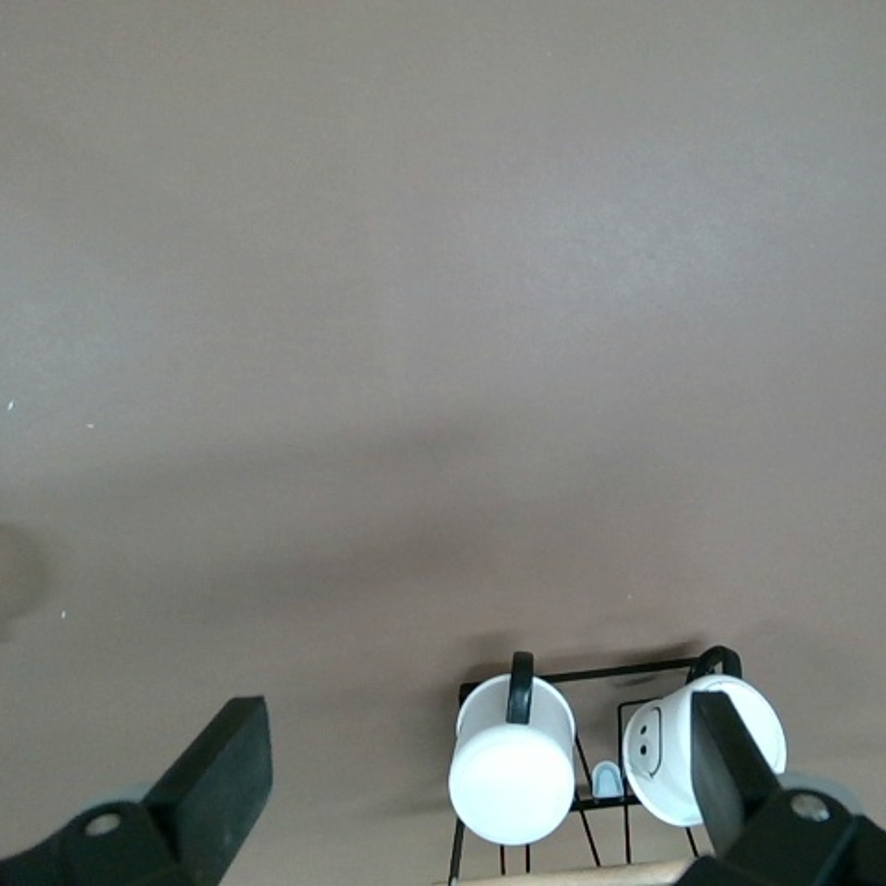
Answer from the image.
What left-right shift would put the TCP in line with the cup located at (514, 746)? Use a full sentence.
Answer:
Measured left/right from the fingertips, the cup located at (514, 746) sits 0.4 centimeters to the right.
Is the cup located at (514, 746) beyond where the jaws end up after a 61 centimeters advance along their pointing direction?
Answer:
no
